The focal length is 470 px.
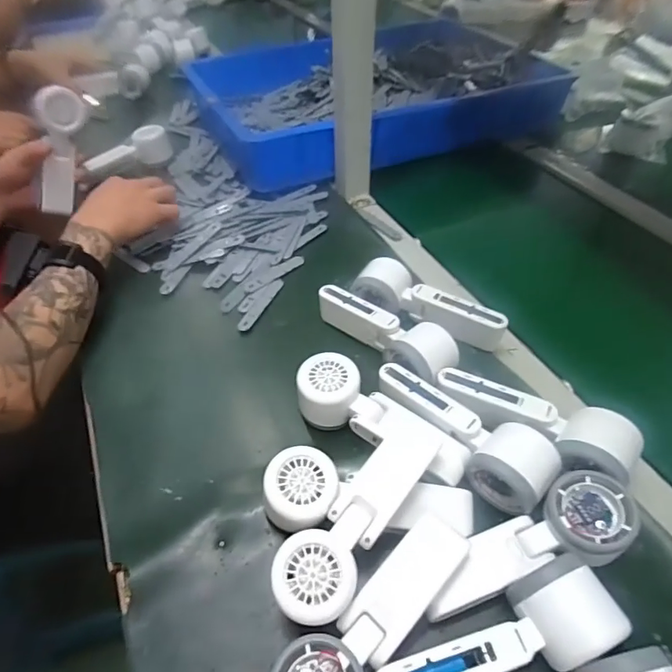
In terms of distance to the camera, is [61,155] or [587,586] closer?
[587,586]

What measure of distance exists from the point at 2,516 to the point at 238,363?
32.80 inches

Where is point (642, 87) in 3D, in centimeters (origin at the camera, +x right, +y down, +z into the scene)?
(63.9, -51.7, 100.3)

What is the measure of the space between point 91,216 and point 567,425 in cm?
54.1

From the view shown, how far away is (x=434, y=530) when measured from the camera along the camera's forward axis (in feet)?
1.092

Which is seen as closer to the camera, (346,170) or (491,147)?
(346,170)

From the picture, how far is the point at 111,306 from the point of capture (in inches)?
21.52

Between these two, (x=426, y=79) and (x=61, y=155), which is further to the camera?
(x=426, y=79)

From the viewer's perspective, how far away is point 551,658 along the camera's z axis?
0.960ft

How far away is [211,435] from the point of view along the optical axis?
44.7cm

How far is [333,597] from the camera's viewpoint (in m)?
0.300

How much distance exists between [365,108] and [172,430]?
1.565 ft

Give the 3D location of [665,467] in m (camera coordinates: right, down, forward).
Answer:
(0.661, 0.265, 0.945)

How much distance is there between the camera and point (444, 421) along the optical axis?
401mm

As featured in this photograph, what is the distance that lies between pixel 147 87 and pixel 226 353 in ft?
2.680

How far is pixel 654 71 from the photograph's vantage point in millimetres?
1008

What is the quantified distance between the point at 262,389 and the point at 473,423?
213 millimetres

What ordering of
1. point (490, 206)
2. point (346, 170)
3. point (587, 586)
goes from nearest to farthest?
point (587, 586), point (346, 170), point (490, 206)

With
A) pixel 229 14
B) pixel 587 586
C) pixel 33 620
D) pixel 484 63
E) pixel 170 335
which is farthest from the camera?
pixel 229 14

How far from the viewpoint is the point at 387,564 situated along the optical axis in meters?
0.323

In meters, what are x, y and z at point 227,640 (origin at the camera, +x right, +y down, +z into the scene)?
(-0.079, 0.221, 0.329)

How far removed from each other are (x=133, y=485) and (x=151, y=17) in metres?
1.306

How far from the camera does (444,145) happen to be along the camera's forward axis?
801 mm
